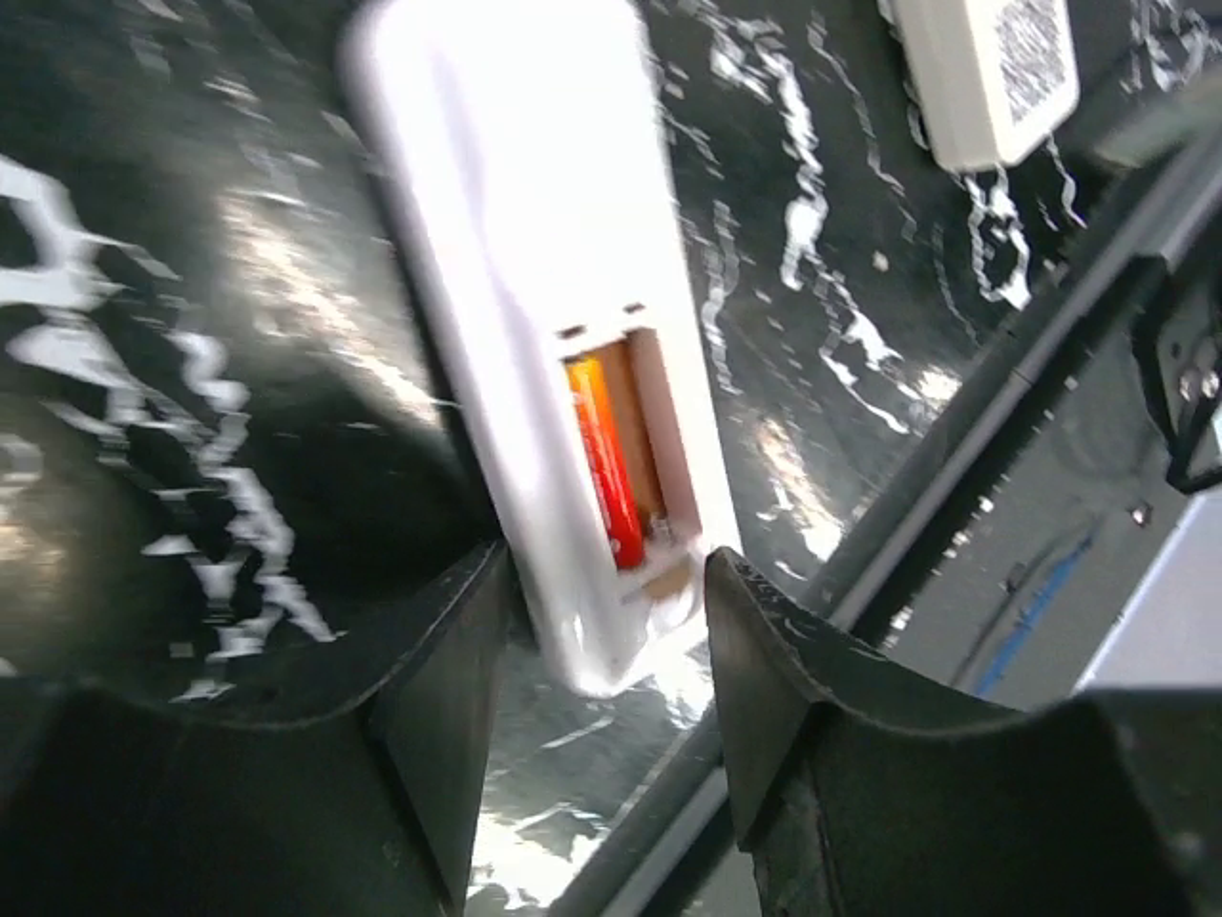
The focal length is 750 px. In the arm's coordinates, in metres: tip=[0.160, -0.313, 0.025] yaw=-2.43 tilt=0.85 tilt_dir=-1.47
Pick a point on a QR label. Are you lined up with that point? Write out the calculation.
QR label: at (1033, 42)
Going straight down, the gripper lands at: (604, 562)
Error right in the picture ≈ 0.114 m
Error up in the picture ≈ 0.113 m
Picture right, in the arm's axes = (cos(yaw), sin(yaw)) = (cos(-2.43), sin(-2.43)) = (-0.757, -0.653)
Picture up, in the arm's axes = (-sin(yaw), cos(yaw)) = (0.653, -0.757)
Move = error right · picture right + error up · picture up = 0.114 · (-0.757, -0.653) + 0.113 · (0.653, -0.757) = (-0.013, -0.160) m
New position = tip + move = (0.160, -0.313) + (-0.013, -0.160) = (0.147, -0.473) m
Distance to move = √((-0.013)² + (-0.160)²) = 0.161 m
Lined up (within 0.02 m)? 0.161 ≥ 0.02, so no
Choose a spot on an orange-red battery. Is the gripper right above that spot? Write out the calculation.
Orange-red battery: at (592, 400)
Going straight down, the gripper lands at: (604, 562)
Error right in the picture ≈ -0.005 m
Error up in the picture ≈ 0.033 m
Picture right, in the arm's axes = (cos(yaw), sin(yaw)) = (cos(-2.43), sin(-2.43)) = (-0.757, -0.653)
Picture up, in the arm's axes = (-sin(yaw), cos(yaw)) = (0.653, -0.757)
Move = error right · picture right + error up · picture up = -0.005 · (-0.757, -0.653) + 0.033 · (0.653, -0.757) = (0.025, -0.022) m
New position = tip + move = (0.160, -0.313) + (0.025, -0.022) = (0.185, -0.335) m
Distance to move = √(0.025² + (-0.022)²) = 0.033 m
Lined up (within 0.02 m)? 0.033 ≥ 0.02, so no
